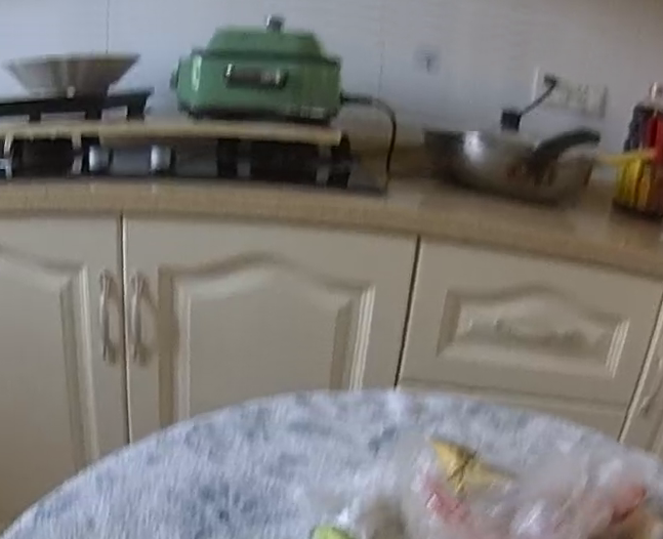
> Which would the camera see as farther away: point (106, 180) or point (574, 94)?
The more distant is point (574, 94).
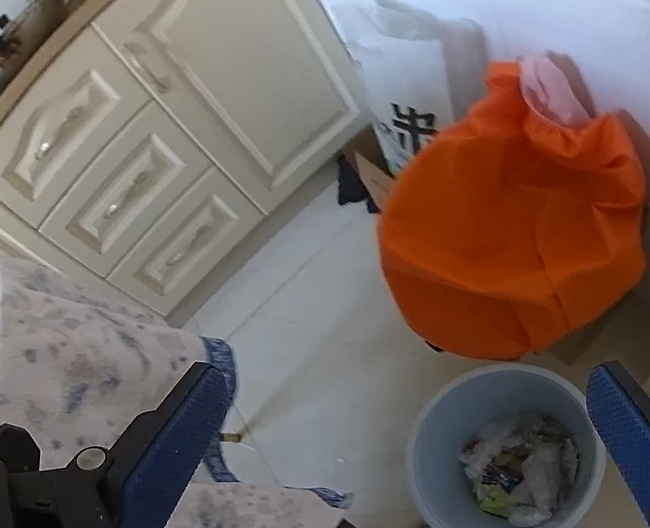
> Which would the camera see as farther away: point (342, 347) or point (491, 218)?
The more distant is point (342, 347).
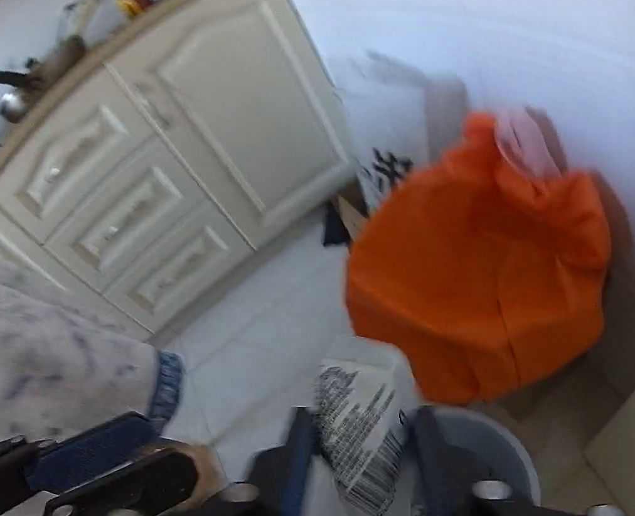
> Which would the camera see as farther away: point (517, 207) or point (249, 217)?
The more distant is point (249, 217).
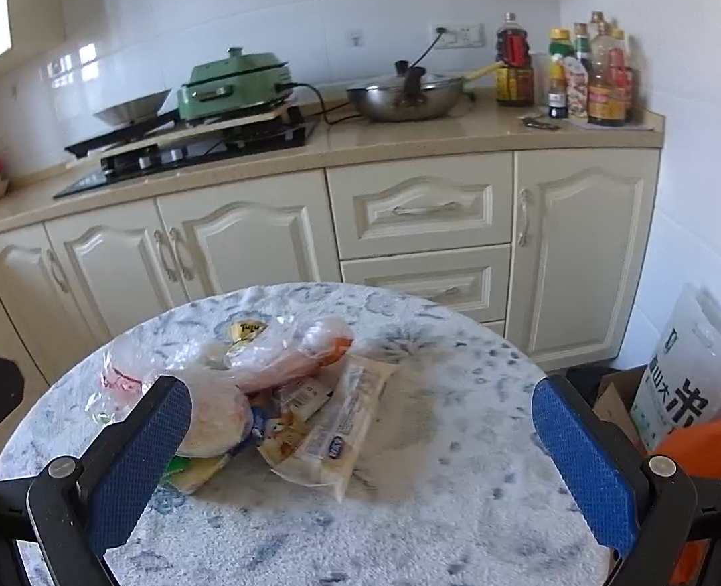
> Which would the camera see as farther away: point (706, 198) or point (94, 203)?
The more distant is point (94, 203).
